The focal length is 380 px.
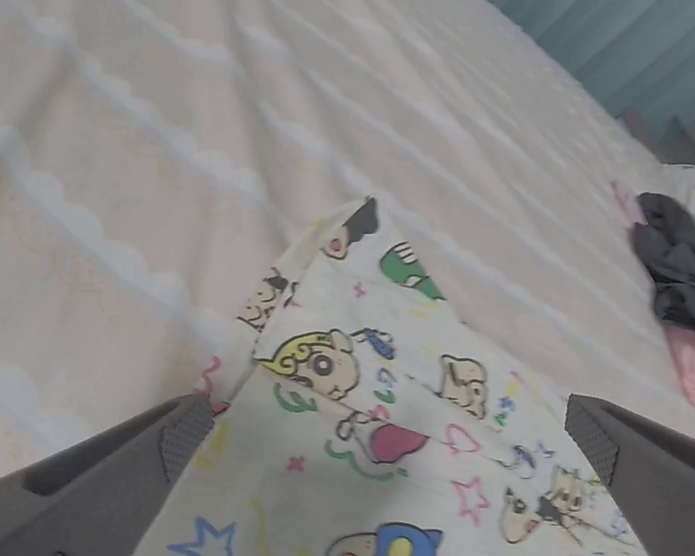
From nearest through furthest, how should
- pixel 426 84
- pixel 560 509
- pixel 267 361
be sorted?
1. pixel 267 361
2. pixel 560 509
3. pixel 426 84

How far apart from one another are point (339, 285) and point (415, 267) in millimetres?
67

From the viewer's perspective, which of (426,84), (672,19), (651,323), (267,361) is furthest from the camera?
(672,19)

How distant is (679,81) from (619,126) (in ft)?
2.040

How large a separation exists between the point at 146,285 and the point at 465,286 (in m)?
0.214

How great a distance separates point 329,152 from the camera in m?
0.266

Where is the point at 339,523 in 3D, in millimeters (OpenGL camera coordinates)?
(-5, -102, -145)

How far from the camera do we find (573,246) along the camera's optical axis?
0.404 metres

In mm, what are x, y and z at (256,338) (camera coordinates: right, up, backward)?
(-44, -30, -185)

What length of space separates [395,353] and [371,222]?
0.260 ft

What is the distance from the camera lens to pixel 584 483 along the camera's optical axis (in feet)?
0.736

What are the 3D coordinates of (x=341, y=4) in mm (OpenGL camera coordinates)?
(-14, 332, -386)

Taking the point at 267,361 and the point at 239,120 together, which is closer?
the point at 267,361

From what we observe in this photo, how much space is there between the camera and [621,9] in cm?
92.1

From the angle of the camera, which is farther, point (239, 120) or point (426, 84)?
point (426, 84)

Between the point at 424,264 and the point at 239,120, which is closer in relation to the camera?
the point at 239,120

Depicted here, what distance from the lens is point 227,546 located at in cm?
12.2

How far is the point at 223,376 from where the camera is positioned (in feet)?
0.565

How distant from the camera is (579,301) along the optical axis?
0.355 meters

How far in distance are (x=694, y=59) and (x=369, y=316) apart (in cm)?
182.3

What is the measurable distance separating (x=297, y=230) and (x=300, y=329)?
0.074 metres

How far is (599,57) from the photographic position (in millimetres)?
1098

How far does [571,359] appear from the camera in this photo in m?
0.305
